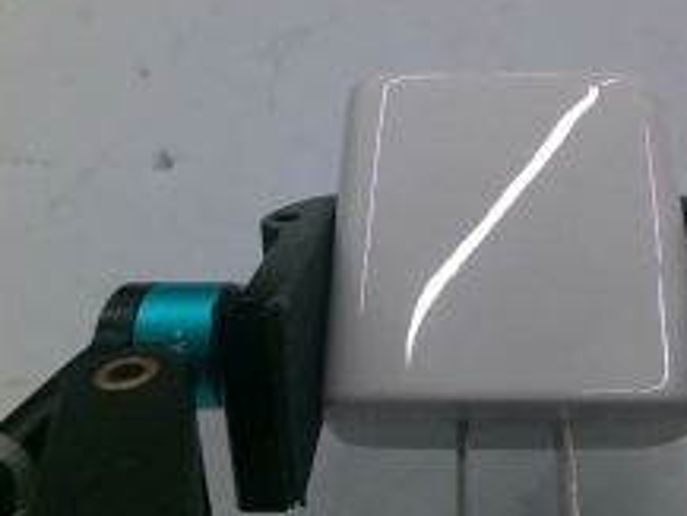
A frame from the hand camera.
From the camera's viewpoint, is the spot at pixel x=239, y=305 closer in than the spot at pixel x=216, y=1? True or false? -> true
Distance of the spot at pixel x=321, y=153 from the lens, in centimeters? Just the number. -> 17.0
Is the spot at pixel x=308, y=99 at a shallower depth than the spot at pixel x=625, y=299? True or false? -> false
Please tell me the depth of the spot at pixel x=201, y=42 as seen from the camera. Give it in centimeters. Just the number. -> 19.6
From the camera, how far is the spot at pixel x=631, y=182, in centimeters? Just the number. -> 9.2
